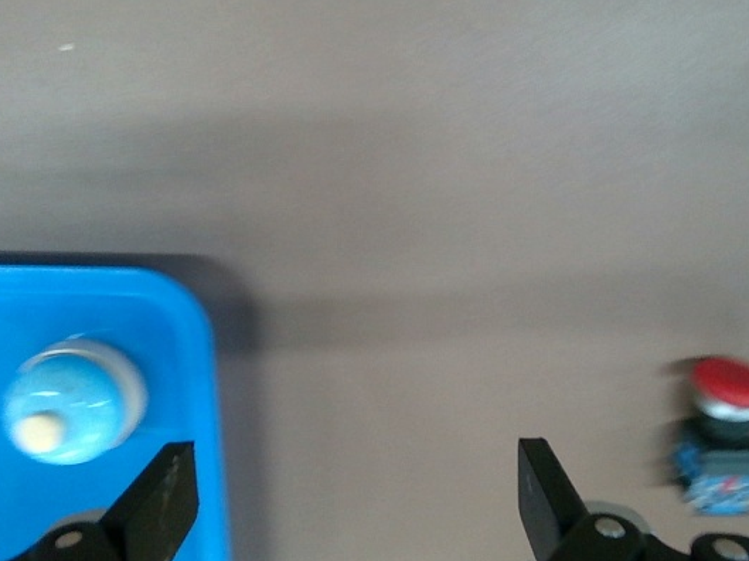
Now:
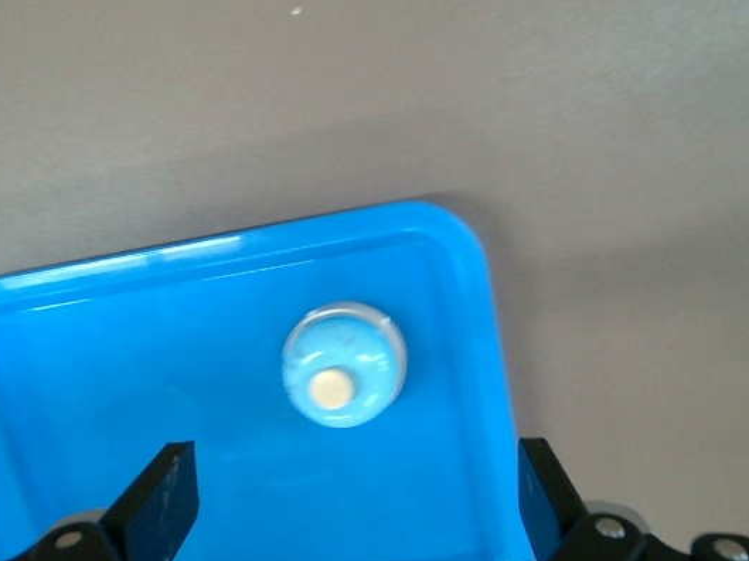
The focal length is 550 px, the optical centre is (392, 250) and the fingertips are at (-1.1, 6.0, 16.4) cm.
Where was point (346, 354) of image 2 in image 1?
[63, 401]
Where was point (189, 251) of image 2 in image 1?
out of view
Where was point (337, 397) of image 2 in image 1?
[45, 442]
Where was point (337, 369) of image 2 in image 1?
[51, 414]
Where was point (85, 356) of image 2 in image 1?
out of view
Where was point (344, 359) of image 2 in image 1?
[60, 405]
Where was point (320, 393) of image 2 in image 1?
[30, 435]
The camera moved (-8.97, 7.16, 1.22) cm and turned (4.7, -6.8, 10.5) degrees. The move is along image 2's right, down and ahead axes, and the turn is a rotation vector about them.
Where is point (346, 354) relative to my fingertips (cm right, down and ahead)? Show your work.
Same point in image 1: (63, 401)
Lens distortion: small
Without the rotation = (63, 401) rotated by (-4.7, 6.8, -10.5) degrees = (173, 491)
Shift in x = 173 - 346 = -173 px
Pixels from centre = 173 - 392 = -219 px
Depth = (focal length × move right - pixels from centre × move ahead) / shift = (550 × (-8.97) - (-219) × 1.22) / (-173) = (-4933.5 - (-267.18)) / (-173) = -4666.32 / (-173) = 27.0 cm
Right of the camera = (x - centre x) × depth / focal length = (346 - 392) × 27.0 / 550 = -2.3 cm
Down from the camera = (y - centre y) × depth / focal length = (354 - 250) × 27.0 / 550 = 5.1 cm
From the fingertips = (right, down, depth) - fingertips = (-2.3, 5.1, 27.0) - (-1.1, 6.0, 16.4) = (-1.2, -0.9, 10.6) cm
Would the fingertips close on that exact spot? no
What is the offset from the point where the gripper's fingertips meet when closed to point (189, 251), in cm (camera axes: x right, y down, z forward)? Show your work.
Same point in image 1: out of view, so can't triangulate
Depth by eye ≈ 26.8 cm
Right of the camera = (x - centre x) × depth / focal length = (189 - 392) × 26.8 / 550 = -9.9 cm
Down from the camera = (y - centre y) × depth / focal length = (251 - 250) × 26.8 / 550 = 0.0 cm
From the fingertips = (right, down, depth) - fingertips = (-9.9, 0.0, 26.8) - (-1.1, 6.0, 16.4) = (-8.8, -6.0, 10.4) cm
Would the fingertips close on that exact spot? no
